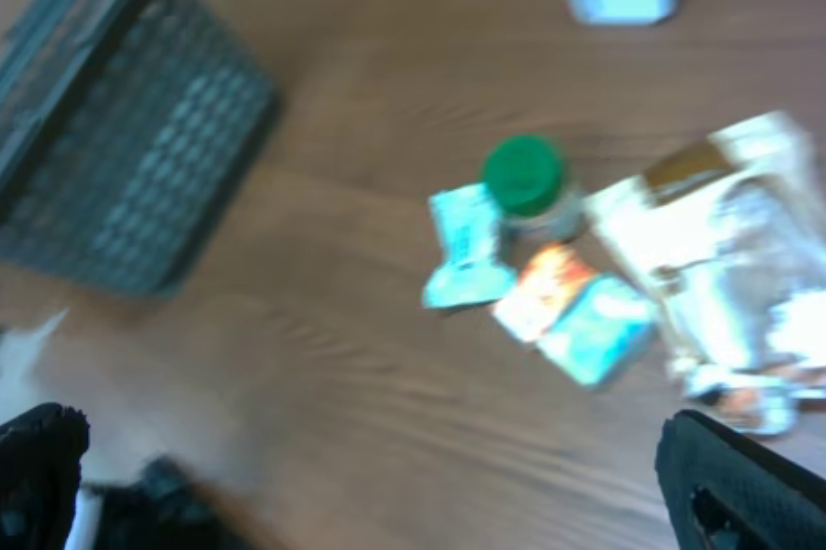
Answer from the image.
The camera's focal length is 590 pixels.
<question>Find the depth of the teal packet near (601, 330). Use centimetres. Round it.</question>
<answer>Estimated at 43 cm.</answer>
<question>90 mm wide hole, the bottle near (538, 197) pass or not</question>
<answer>Yes.</answer>
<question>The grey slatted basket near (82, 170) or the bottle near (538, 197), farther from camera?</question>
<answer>The grey slatted basket is further away.</answer>
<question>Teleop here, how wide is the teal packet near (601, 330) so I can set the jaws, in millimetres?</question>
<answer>Looks like 53 mm.</answer>
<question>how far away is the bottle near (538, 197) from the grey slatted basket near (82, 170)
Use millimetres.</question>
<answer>Somewhere around 486 mm.</answer>
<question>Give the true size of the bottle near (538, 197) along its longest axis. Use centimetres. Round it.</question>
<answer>9 cm.</answer>
